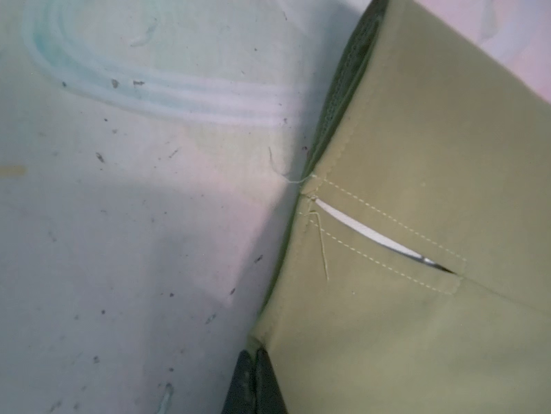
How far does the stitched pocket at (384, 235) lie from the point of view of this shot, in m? 0.109
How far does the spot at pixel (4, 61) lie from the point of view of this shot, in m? 0.079
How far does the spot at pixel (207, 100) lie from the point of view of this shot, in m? 0.100
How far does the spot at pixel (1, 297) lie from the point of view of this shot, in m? 0.072
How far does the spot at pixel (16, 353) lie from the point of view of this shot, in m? 0.072
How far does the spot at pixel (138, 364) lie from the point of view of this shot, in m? 0.082
